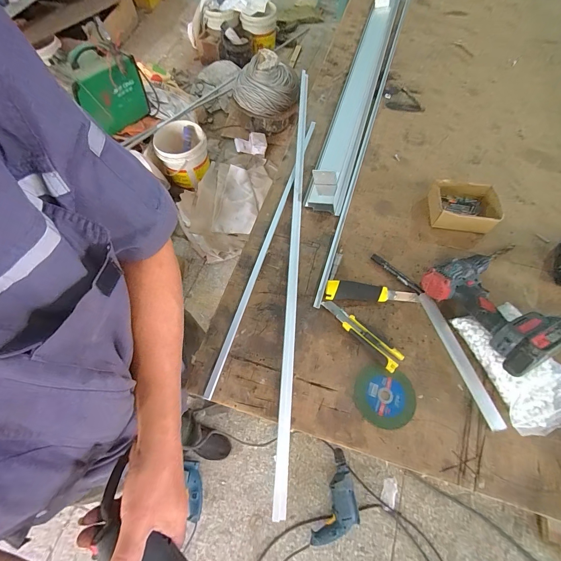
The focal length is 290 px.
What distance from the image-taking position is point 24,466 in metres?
0.240

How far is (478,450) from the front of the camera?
1.551 feet

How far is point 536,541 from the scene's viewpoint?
106.7cm

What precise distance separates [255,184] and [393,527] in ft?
5.903

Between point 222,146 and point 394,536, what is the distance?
2.278 metres

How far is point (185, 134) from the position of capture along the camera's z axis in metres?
1.716

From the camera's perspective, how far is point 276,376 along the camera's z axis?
0.521 m

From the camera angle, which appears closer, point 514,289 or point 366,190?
point 514,289

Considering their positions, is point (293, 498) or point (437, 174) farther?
point (293, 498)

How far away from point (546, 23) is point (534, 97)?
459 millimetres

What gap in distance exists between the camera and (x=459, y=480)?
0.455 meters

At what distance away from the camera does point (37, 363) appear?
0.631 feet

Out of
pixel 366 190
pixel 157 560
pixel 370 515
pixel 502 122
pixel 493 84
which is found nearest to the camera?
pixel 157 560

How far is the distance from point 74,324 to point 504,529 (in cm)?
160.3

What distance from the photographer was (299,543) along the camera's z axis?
42.16 inches

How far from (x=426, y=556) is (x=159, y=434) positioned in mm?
1307

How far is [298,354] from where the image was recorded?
1.777ft

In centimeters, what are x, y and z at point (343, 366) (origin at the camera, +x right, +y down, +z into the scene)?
(11.6, 15.8, 53.4)

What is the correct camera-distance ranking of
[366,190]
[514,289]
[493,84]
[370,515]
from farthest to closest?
1. [370,515]
2. [493,84]
3. [366,190]
4. [514,289]

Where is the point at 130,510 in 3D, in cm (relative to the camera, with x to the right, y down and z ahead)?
(-14.4, 22.0, 27.9)

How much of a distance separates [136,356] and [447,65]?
1.270 meters

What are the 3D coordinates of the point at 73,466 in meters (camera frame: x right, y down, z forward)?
(-0.217, 0.194, 0.304)

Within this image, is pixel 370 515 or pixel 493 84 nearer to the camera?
pixel 493 84
